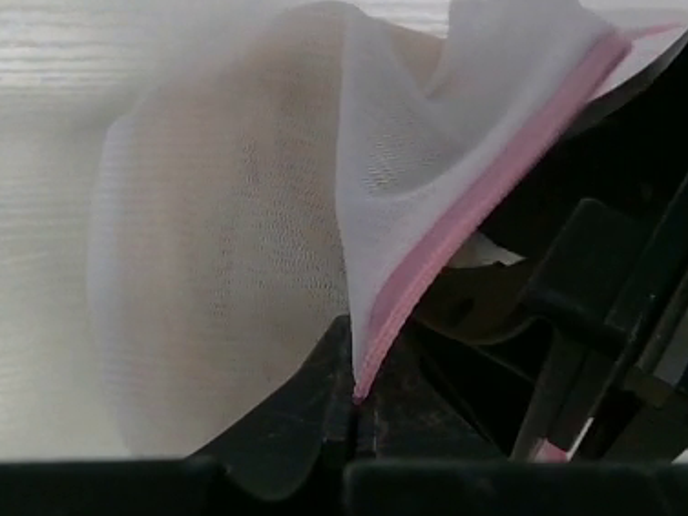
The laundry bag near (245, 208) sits 24 centimetres from the camera.
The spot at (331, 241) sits 24 centimetres from the camera.
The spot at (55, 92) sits 23 centimetres from the camera.
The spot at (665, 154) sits 15 centimetres from the camera.
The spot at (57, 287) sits 24 centimetres from the camera.
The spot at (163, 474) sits 3 centimetres from the camera.
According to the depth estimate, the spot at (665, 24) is 28 centimetres from the camera.
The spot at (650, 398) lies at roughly 10 centimetres from the camera.
